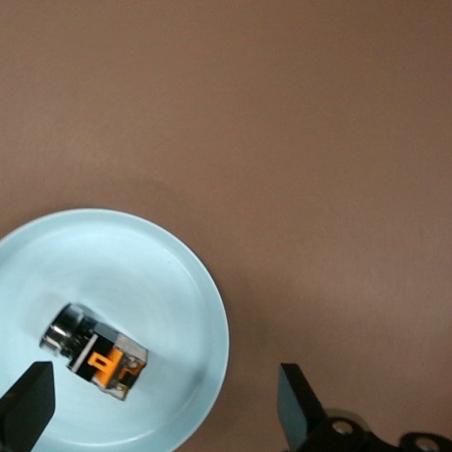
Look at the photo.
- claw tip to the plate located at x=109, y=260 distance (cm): 12.6
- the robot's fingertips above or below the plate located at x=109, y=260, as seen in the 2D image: below
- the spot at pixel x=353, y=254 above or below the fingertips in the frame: above
